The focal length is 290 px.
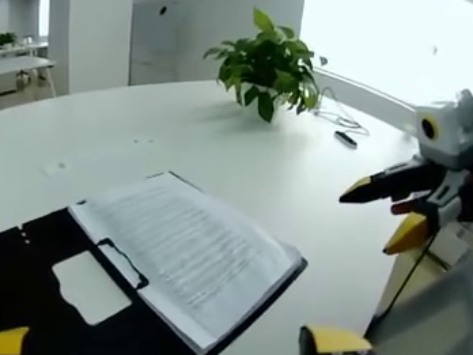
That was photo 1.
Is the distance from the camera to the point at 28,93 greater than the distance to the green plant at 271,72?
Yes.
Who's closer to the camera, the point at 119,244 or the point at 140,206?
The point at 119,244.
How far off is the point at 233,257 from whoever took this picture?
14.7 in.
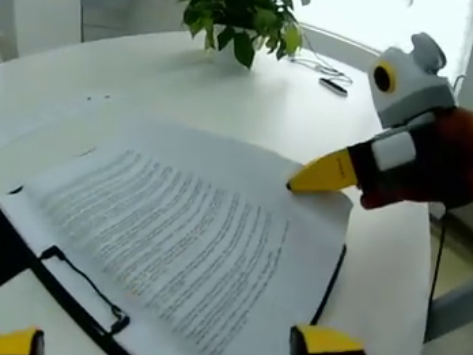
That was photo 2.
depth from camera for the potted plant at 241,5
27.1 in.
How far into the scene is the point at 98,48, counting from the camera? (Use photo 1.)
97.0 in.
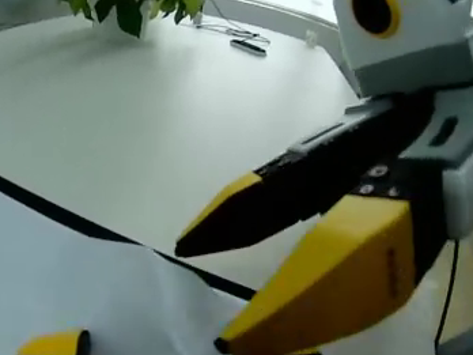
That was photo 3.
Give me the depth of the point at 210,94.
15.4 in.
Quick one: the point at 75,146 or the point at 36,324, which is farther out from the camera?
The point at 75,146.
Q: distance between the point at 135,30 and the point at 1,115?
14.5 in.
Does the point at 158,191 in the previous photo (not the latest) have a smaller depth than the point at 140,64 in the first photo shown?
Yes.
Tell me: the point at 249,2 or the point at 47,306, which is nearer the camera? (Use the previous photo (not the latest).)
The point at 47,306.
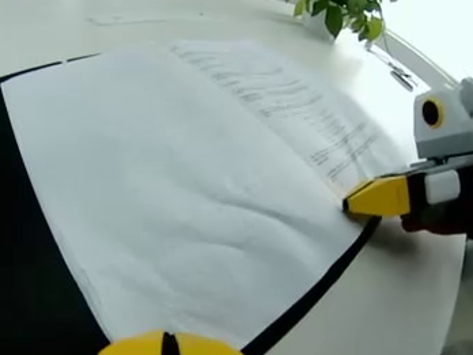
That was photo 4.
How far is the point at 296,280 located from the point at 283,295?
0.5 in.
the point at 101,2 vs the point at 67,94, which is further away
The point at 101,2.
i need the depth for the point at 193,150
7.9 in.
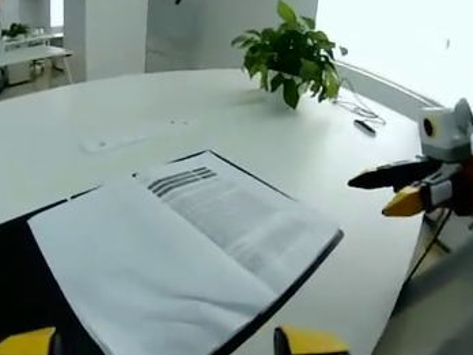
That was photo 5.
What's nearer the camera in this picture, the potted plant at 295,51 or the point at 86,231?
The point at 86,231.
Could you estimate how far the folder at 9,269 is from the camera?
9.6 in.
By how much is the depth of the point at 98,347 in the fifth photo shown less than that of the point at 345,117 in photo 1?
49.0 in.
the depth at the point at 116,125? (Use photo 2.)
15.8 in.
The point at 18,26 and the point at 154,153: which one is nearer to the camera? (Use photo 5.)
The point at 154,153.
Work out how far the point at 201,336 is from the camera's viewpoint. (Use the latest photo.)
9.7 in.
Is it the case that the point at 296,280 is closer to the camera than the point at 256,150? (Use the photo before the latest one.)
Yes.
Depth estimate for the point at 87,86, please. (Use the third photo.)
13.2 in.
